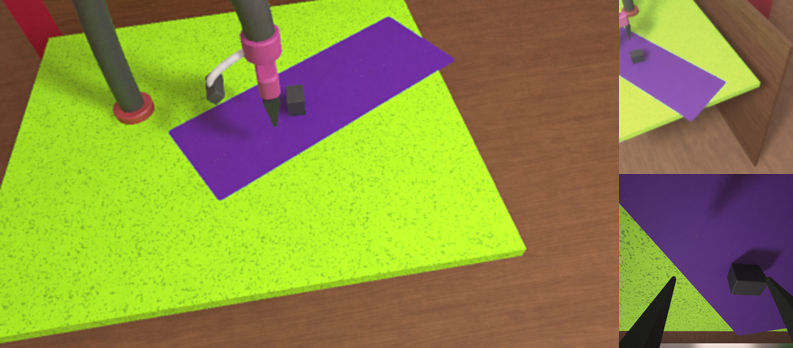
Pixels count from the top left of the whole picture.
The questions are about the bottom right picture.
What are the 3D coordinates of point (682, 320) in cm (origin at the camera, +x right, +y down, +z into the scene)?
(-8.2, 20.6, 35.3)

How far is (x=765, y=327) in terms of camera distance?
39.5 centimetres

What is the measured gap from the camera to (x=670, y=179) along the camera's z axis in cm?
11.6

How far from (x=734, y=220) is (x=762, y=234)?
0.052 m

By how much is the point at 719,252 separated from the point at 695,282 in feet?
0.308

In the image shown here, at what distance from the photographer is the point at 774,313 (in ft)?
1.059

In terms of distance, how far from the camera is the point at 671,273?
0.212 meters

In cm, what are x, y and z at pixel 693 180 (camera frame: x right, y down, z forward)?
(-1.5, -9.3, 11.7)

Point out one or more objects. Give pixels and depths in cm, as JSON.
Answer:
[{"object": "block", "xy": [746, 279], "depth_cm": 16.2}]

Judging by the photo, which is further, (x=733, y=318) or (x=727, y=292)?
(x=733, y=318)

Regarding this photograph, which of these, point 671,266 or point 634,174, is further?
point 671,266

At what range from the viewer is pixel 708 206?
134mm

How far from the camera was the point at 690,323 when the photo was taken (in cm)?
36.8

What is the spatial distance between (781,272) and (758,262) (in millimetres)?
62

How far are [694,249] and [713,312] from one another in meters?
0.234

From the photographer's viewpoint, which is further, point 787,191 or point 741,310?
point 741,310

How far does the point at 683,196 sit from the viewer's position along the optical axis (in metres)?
0.127

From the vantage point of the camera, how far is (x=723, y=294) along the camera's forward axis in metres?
0.257
